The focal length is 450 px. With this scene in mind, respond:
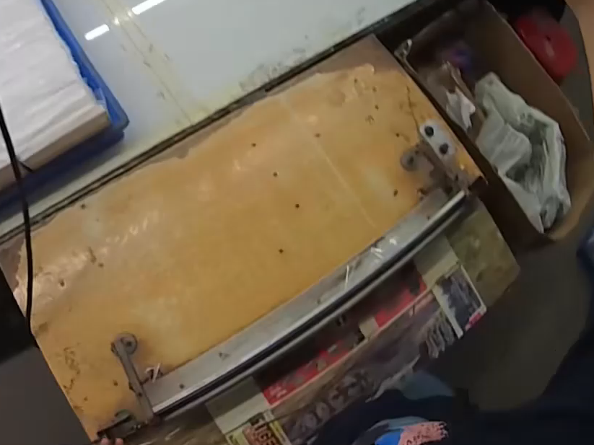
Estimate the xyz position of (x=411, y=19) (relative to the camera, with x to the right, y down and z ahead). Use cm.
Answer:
(30.5, -47.1, 98.6)

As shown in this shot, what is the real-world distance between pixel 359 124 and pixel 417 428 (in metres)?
0.690

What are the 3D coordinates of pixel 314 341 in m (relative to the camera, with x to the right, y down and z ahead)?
(0.040, 0.212, 0.788)

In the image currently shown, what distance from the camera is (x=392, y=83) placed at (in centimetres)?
91.8

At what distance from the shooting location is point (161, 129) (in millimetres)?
775

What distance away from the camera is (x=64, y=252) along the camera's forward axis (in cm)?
70.4

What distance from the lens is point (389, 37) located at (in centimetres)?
95.6

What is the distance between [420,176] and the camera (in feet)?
2.866

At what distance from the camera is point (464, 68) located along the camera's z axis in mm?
1332

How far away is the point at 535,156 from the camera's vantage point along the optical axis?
48.24 inches

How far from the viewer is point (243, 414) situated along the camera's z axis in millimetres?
731

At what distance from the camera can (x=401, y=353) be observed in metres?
0.819

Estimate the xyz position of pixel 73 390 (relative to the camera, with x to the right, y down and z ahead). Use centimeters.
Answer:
(-36.2, 30.3, 65.7)
